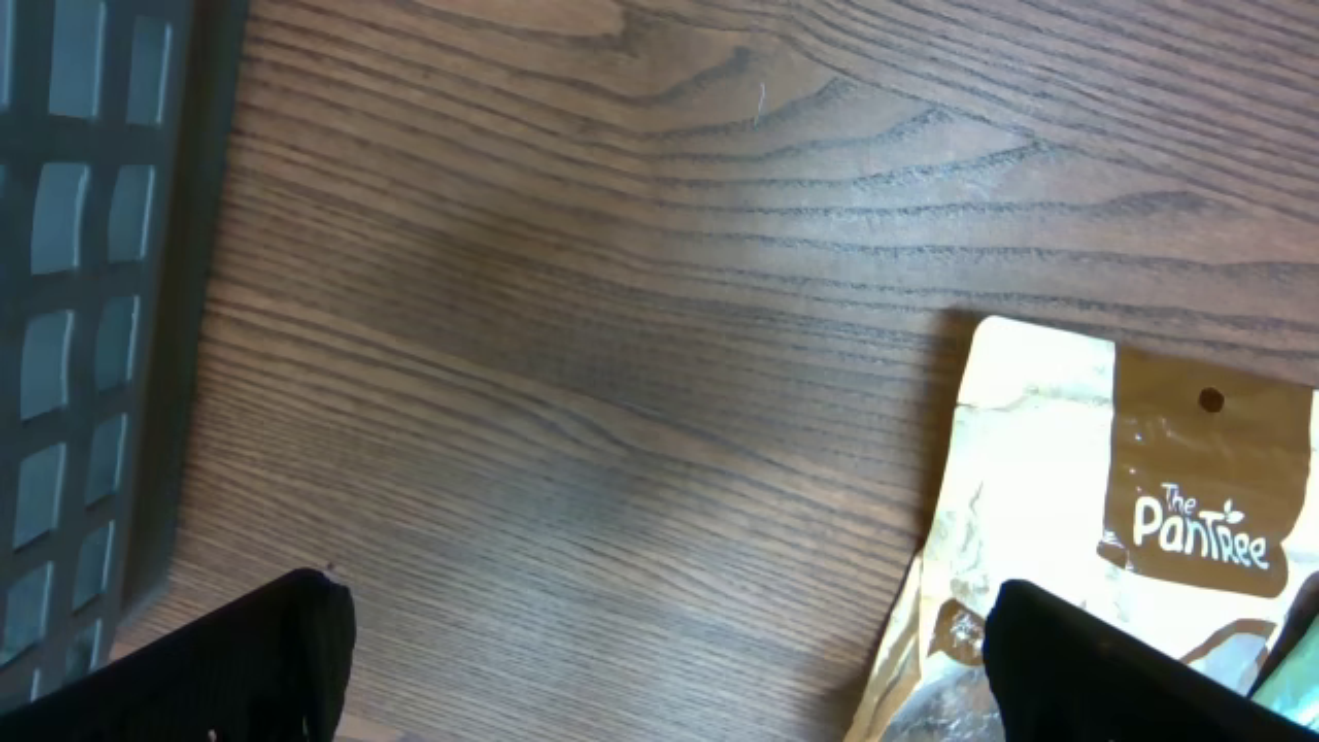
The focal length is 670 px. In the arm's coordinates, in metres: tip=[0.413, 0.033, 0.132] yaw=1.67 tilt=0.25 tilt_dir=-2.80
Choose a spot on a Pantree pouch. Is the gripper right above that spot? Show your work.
Pantree pouch: pixel (1124, 495)
Spot straight below the gripper: (684, 385)
Gap right in the picture ≈ 0.128 m
Gap up in the picture ≈ -0.021 m
Picture right, in the arm's axes = (cos(yaw), sin(yaw)) = (cos(1.67), sin(1.67)) = (-0.099, 0.995)
Picture up, in the arm's axes = (-sin(yaw), cos(yaw)) = (-0.995, -0.099)
Move = gap right · picture right + gap up · picture up = 0.128 · (-0.099, 0.995) + (-0.021) · (-0.995, -0.099) = (0.008, 0.129) m
Goal = tip + move = (0.413, 0.033) + (0.008, 0.129) = (0.421, 0.162) m
Length of the move = √(0.008² + 0.129²) = 0.129 m
Lined up (within 0.02 m)? 0.129 ≥ 0.02, so no
